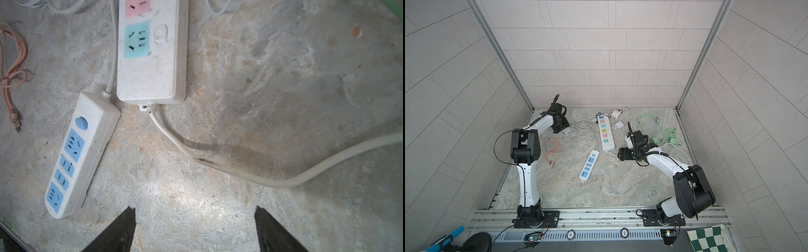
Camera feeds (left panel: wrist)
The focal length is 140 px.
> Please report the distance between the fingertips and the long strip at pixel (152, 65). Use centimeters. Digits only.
13.9
